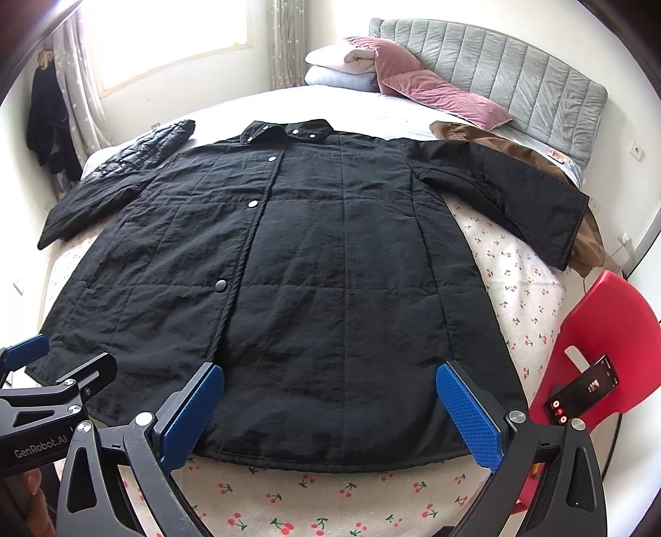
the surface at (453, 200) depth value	41 cm
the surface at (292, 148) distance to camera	50 cm
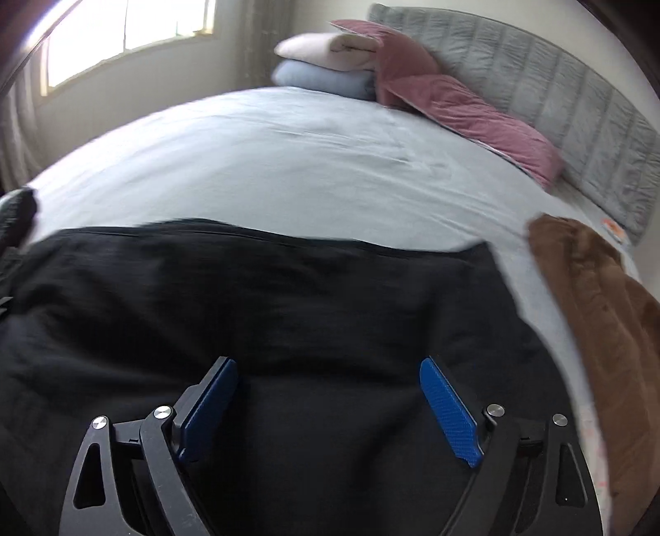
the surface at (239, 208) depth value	23 cm
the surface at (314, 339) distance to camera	14 cm
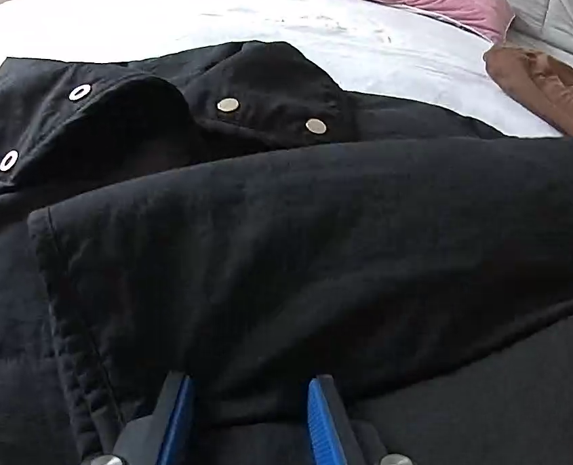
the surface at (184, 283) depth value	12 cm
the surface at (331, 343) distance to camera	12 cm
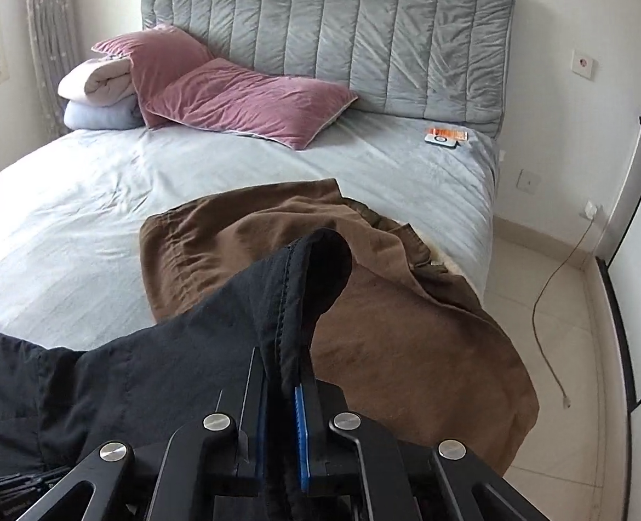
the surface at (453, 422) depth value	29 cm
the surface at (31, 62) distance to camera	141 cm
